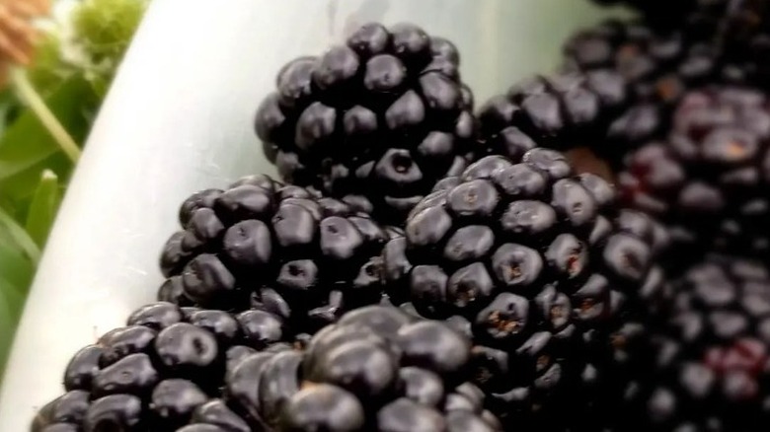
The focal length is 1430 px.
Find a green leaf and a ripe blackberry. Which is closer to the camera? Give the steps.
Green leaf: at (43, 207), depth ≈ 16.6 cm
Ripe blackberry: at (533, 283), depth ≈ 14.6 cm
Comparison: 14.6 < 16.6
Closer: ripe blackberry
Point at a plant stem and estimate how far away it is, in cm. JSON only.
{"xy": [43, 113], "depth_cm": 17.0}
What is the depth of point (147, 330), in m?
0.14
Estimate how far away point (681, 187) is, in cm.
20.4
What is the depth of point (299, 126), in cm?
16.1
